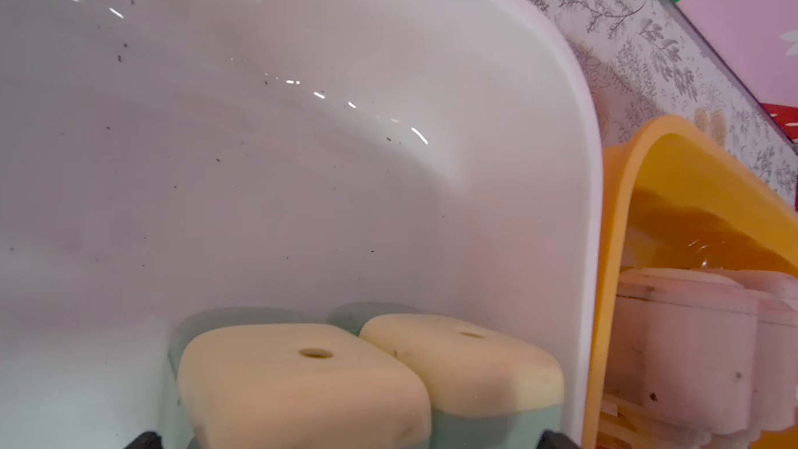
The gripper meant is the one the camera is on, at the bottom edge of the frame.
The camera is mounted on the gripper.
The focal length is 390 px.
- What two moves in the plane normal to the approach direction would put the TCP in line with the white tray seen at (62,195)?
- 91mm left and 42mm up
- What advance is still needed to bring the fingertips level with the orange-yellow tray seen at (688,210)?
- About 163mm
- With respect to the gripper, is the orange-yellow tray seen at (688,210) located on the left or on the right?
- Right
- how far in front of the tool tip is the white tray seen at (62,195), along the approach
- About 48mm
